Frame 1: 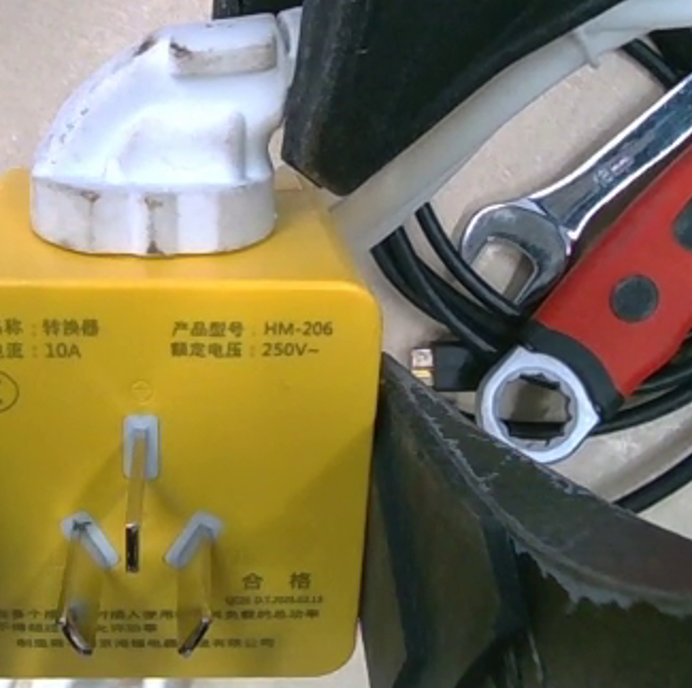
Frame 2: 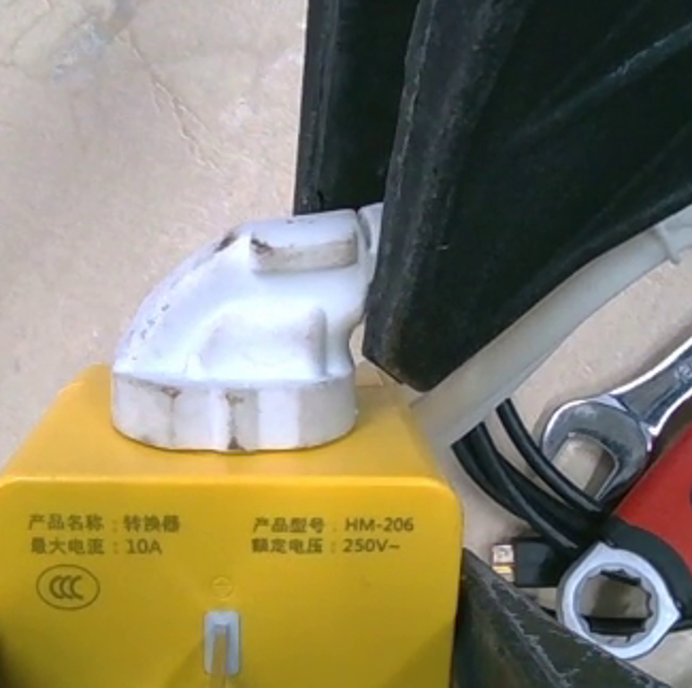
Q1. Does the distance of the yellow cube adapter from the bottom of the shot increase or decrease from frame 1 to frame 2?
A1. decrease

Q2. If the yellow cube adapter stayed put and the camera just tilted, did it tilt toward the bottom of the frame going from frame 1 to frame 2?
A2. no

